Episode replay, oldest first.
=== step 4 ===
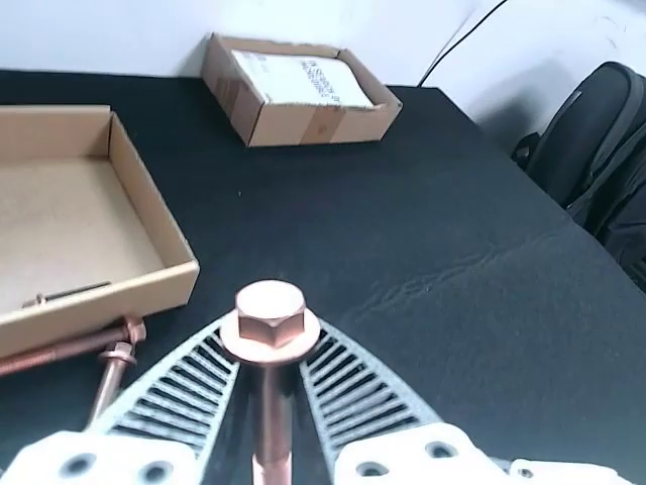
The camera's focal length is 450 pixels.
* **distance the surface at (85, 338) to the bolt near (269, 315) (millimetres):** 196
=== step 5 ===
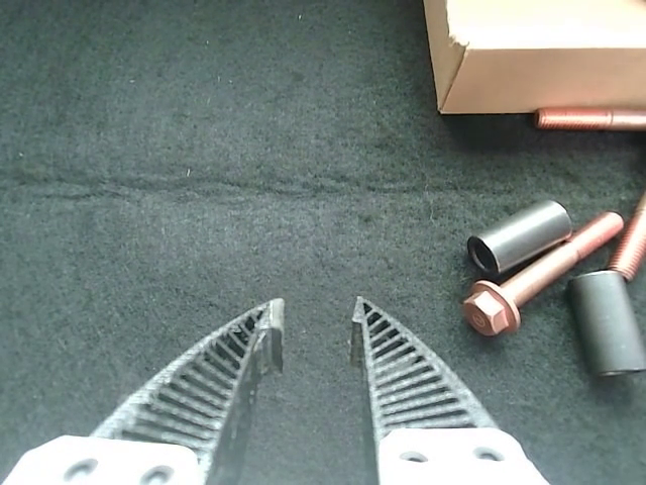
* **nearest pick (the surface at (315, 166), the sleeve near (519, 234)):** sleeve near (519, 234)
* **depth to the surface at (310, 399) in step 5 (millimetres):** 150
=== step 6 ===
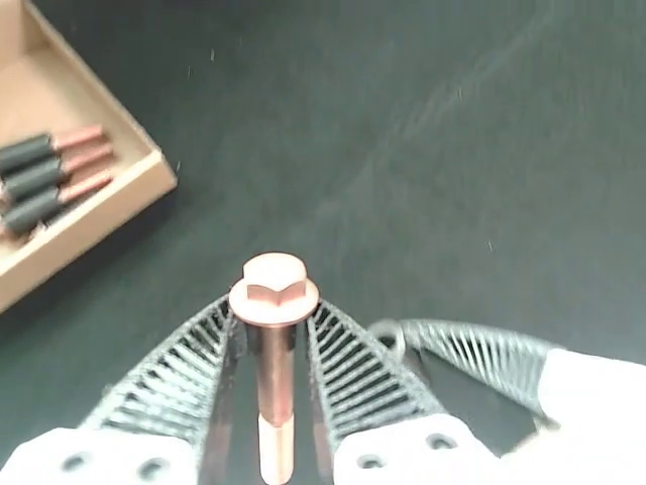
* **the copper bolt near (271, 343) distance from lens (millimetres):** 116
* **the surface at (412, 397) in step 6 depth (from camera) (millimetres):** 88
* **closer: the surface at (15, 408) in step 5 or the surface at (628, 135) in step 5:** surface at (15, 408) in step 5
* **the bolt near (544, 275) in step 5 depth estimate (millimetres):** 156
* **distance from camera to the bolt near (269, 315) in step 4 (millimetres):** 106
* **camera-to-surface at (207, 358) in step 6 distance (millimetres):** 99
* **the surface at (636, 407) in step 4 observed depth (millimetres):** 415
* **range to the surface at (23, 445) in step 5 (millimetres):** 146
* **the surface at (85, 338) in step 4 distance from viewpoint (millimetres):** 256
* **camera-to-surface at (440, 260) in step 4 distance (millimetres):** 439
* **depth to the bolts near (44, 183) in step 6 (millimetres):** 291
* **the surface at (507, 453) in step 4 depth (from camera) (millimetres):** 326
